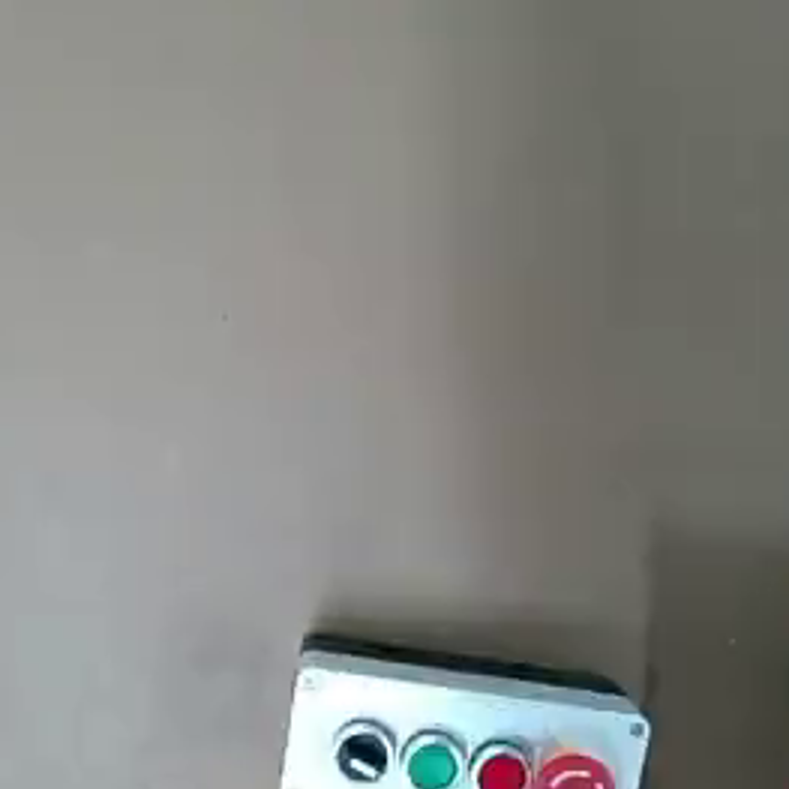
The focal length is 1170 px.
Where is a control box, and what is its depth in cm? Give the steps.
Position in the image: (406, 736)
Endpoints: (291, 720), (639, 770)
Size in the image = √((639 − 291)² + (770 − 720)²) = 352 px
Actual size ≈ 16.8 cm
Depth = focal length × actual size ÷ size in the image = 1170 × 16.8 ÷ 352 = 55.8 cm
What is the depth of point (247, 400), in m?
0.597
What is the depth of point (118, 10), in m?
0.565
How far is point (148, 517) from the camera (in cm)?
60.8
